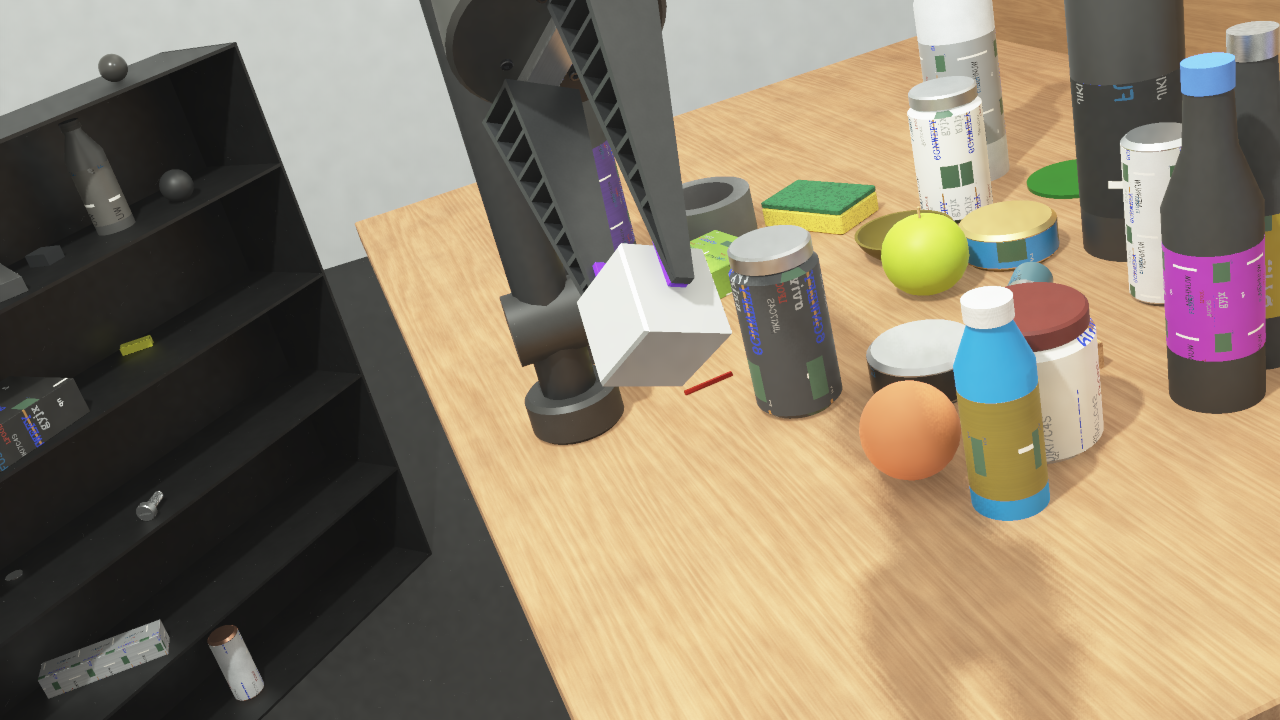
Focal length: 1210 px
camera to the block @ (651,320) distance pls
A. 29.2in
B. 14.5in
B
Report the depth value at the can @ (1010,235).
A. 90.5in
B. 18.8in
C. 41.2in
C
is the sponge @ (821,206) behind pixel (1003,95) depth-wise
A. Yes
B. No
B
Where along the depth axis is the ball @ (910,430), counting from the camera?
A. 30.7in
B. 57.8in
C. 108.9in
D. 204.9in
A
What's the range from the camera to pixel (617,185)?
A. 73.8in
B. 47.2in
B
